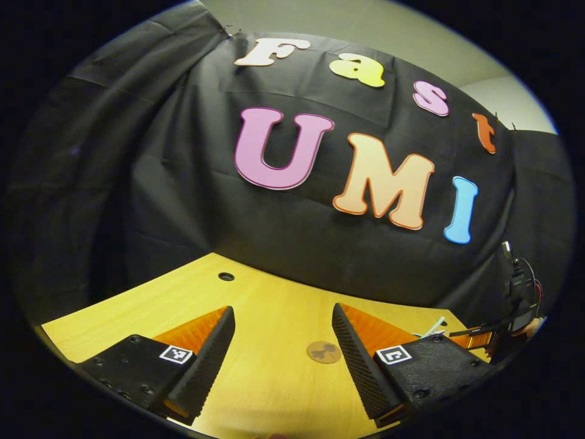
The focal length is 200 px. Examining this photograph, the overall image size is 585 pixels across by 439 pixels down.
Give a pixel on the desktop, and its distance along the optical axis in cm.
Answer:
[275, 305], 49.3 cm

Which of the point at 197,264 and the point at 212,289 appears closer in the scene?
the point at 212,289

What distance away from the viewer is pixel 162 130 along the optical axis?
0.601 meters

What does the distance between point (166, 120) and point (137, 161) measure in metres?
0.235

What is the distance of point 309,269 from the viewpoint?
0.664 m

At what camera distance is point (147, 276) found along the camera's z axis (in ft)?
2.107

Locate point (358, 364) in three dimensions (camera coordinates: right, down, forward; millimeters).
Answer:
(35, 86, 70)

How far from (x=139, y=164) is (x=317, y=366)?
967 millimetres

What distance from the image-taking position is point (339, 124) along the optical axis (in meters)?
0.580

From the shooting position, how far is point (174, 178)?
638 mm

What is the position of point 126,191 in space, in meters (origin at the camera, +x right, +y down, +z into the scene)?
(-0.711, -0.145, 0.604)

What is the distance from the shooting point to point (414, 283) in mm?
605

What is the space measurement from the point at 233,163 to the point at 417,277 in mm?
822

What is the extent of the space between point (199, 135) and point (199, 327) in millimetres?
741

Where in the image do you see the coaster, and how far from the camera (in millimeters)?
[323,352], 324 millimeters

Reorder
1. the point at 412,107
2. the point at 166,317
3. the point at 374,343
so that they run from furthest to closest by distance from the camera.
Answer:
the point at 412,107 → the point at 166,317 → the point at 374,343

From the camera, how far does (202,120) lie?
1.984ft

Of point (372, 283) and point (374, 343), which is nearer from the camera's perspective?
point (374, 343)

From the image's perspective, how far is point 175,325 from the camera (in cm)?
28.9
